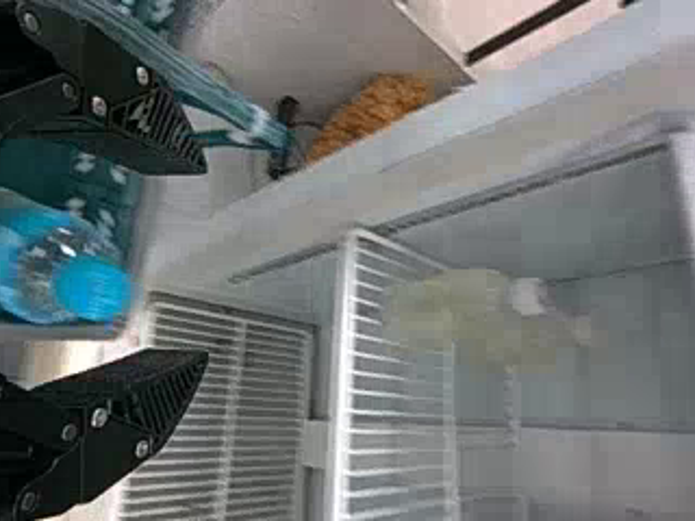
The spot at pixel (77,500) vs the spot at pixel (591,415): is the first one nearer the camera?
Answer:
yes
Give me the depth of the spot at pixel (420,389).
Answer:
roughly 0.513 metres
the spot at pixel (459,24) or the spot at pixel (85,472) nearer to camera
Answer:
the spot at pixel (85,472)
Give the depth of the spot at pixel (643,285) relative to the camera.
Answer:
roughly 0.569 metres
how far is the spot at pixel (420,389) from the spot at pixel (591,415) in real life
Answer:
roughly 0.243 metres
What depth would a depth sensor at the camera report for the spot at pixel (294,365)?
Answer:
roughly 0.914 metres
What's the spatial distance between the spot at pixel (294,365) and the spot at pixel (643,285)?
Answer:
roughly 0.608 metres
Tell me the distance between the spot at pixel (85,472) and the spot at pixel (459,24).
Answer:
roughly 1.409 metres
